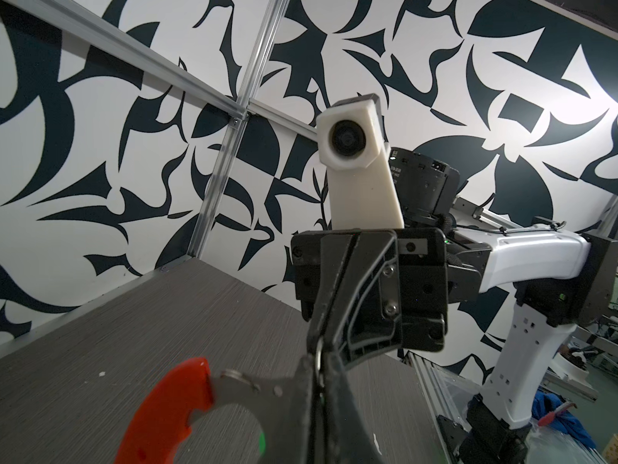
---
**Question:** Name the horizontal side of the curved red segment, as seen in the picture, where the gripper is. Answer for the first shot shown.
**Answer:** Right.

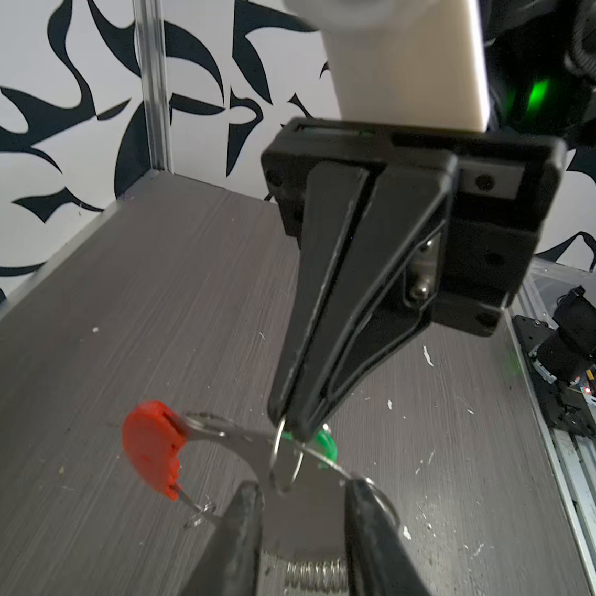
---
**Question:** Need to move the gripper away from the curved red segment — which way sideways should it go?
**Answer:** Right.

